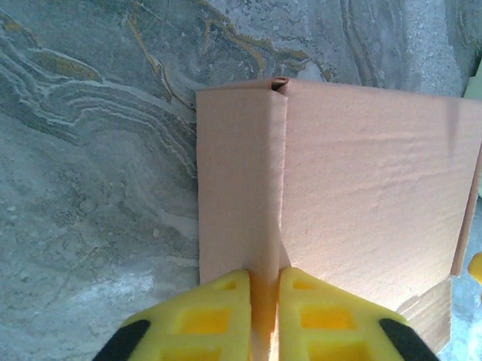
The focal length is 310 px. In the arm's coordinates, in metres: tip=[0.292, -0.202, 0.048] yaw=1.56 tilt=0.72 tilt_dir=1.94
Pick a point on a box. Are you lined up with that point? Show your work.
Box: at (357, 187)
Going straight down, the gripper lands at: (220, 260)
Error right in the image ≈ 0.038 m
Error up in the image ≈ 0.026 m
Image right, in the arm's axes = (cos(yaw), sin(yaw)) = (cos(1.56), sin(1.56)) = (0.011, 1.000)
Image up, in the arm's axes = (-sin(yaw), cos(yaw)) = (-1.000, 0.011)
Move = error right × image right + error up × image up = 0.038 × (0.011, 1.000) + 0.026 × (-1.000, 0.011) = (-0.026, 0.038) m
Goal = tip + move = (0.292, -0.202) + (-0.026, 0.038) = (0.266, -0.164) m
Length of the move = √((-0.026)² + 0.038²) = 0.046 m
Lined up (within 0.02 m)? 0.046 ≥ 0.02, so no
